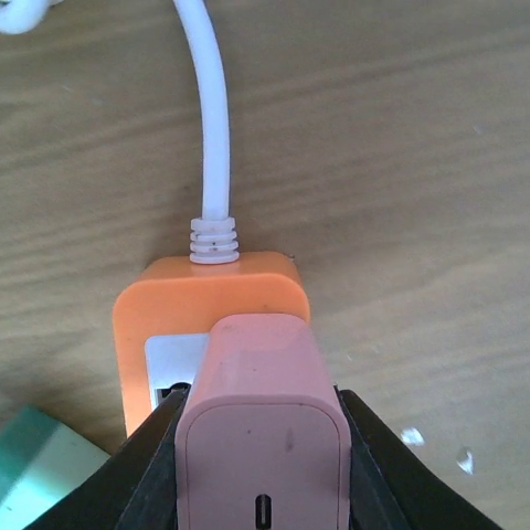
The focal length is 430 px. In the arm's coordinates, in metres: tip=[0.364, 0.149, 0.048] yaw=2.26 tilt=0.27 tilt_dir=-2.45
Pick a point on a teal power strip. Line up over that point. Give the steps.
Teal power strip: at (36, 460)
Where the gripper would land: (263, 415)
Offset right in the image ≈ -0.064 m
Offset up in the image ≈ -0.025 m
Image right, in the arm's axes = (cos(yaw), sin(yaw)) = (cos(2.26), sin(2.26)) = (-0.636, 0.772)
Image up, in the arm's axes = (-sin(yaw), cos(yaw)) = (-0.772, -0.636)
Move = offset right · image right + offset up · image up = -0.064 · (-0.636, 0.772) + (-0.025) · (-0.772, -0.636) = (0.060, -0.034) m
Goal = tip + move = (0.364, 0.149) + (0.060, -0.034) = (0.424, 0.115) m
Distance to move = √(0.060² + (-0.034)²) = 0.069 m
Lined up already (within 0.02 m)? 0.069 ≥ 0.02, so no
